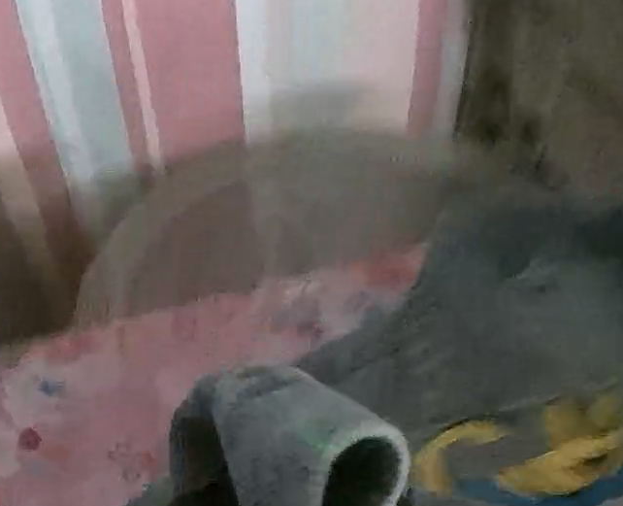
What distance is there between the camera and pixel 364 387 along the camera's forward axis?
0.819 ft

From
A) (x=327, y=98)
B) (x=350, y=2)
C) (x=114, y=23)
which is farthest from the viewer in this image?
(x=327, y=98)

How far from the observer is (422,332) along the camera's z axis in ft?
0.873

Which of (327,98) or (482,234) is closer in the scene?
(482,234)

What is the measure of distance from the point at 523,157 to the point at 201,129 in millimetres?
429

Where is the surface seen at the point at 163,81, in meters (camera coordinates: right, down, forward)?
(-0.174, -0.207, 0.681)

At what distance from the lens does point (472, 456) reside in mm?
211

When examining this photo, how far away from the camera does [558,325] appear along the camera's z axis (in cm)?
27.0

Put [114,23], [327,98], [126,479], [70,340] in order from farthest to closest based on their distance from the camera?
[327,98], [114,23], [70,340], [126,479]

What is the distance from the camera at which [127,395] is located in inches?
10.34

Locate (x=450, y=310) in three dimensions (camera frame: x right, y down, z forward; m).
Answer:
(0.065, 0.026, 0.273)

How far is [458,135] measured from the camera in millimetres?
902

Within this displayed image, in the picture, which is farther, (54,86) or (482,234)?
(54,86)

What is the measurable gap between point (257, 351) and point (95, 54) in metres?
0.490

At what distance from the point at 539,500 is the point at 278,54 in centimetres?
62.8

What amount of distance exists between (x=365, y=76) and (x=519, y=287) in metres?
0.552

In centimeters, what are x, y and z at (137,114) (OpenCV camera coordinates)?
(-20.9, -17.1, 69.5)

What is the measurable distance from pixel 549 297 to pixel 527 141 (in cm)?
52.7

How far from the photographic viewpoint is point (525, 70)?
0.712 meters

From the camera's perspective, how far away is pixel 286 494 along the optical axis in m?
0.083

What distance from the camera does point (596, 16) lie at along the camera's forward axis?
55.6 centimetres

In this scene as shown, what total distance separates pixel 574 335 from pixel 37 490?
0.838ft

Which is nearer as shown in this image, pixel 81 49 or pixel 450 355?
pixel 450 355
